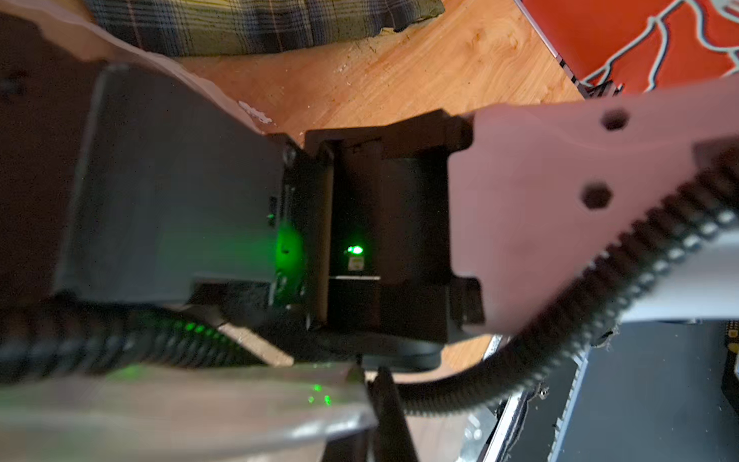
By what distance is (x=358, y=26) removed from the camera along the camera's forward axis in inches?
11.97

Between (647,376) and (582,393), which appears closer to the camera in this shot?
(582,393)

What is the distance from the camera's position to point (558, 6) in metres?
0.48

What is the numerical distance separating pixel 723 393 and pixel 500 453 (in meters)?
0.44

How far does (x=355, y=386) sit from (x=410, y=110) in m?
0.30

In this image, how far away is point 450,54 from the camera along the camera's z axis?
373mm

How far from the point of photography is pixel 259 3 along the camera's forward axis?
26.5 cm

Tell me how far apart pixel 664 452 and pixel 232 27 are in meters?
0.65

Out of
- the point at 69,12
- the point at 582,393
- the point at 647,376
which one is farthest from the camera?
the point at 647,376

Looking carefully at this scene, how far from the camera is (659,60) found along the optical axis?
0.46 m

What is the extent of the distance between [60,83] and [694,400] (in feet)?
2.30

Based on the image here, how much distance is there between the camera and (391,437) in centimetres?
7.5

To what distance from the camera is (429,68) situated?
14.04 inches

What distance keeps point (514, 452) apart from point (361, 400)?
34.3 centimetres

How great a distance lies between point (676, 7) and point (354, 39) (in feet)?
1.41

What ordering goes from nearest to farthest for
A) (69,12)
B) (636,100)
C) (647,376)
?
1. (636,100)
2. (69,12)
3. (647,376)

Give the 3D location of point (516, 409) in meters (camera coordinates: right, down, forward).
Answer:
(0.144, 0.162, 0.351)

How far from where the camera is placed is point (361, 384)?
8.2 cm

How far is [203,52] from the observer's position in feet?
0.83

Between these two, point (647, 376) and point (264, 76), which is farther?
point (647, 376)

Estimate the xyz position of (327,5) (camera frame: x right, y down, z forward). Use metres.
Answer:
(-0.037, -0.191, 0.286)

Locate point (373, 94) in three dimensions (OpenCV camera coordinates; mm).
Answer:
(4, -126, 321)

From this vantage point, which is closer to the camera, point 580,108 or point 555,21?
point 580,108
